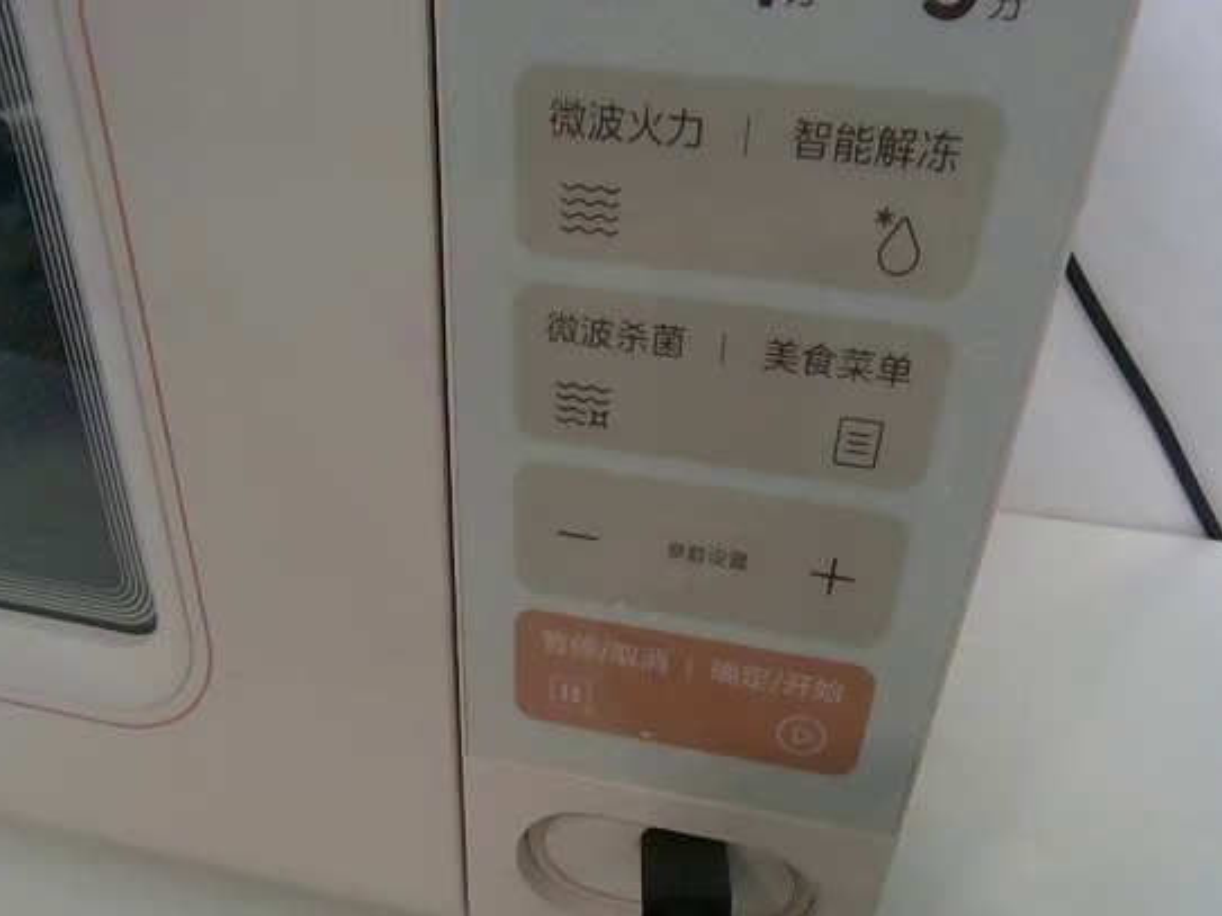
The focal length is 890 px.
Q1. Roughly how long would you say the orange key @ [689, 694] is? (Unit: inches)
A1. Roughly 2.3 in.

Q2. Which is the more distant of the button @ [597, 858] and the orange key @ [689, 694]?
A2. The button is farther.

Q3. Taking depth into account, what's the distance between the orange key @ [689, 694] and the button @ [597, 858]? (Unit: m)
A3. Roughly 0.047 m.

